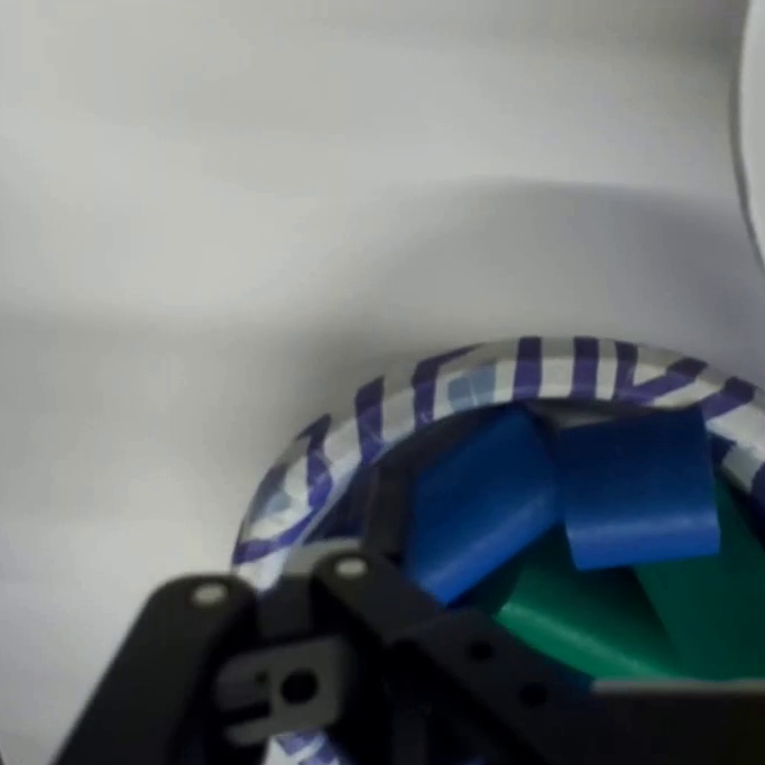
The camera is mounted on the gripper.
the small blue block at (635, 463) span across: 30 millimeters
